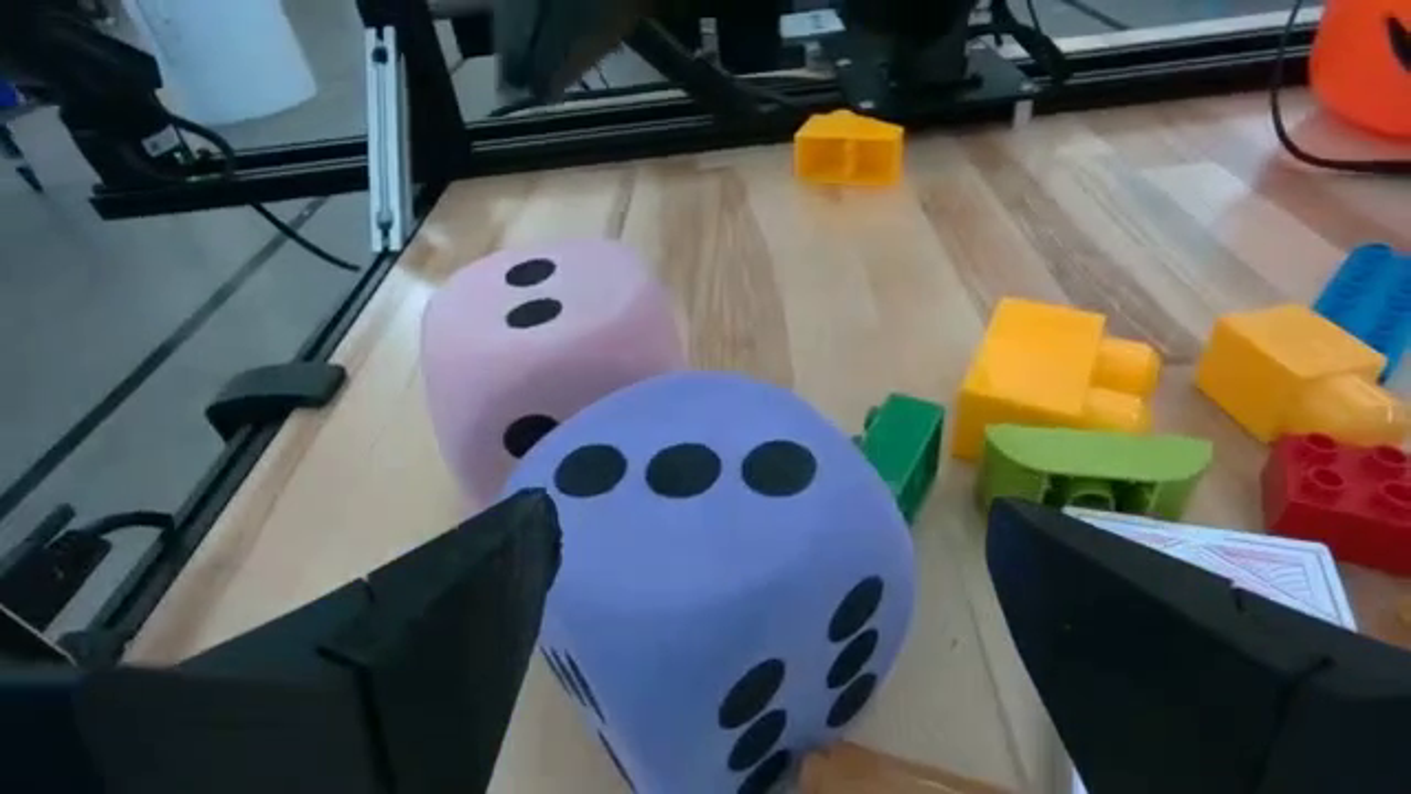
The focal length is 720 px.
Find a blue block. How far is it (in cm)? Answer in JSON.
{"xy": [1363, 301], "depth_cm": 28.6}
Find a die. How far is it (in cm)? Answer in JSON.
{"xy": [728, 609], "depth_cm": 13.4}
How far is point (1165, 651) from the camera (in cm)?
7.1
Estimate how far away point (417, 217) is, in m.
0.490
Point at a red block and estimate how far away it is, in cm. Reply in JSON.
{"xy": [1334, 486], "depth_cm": 20.8}
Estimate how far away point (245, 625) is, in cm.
24.1
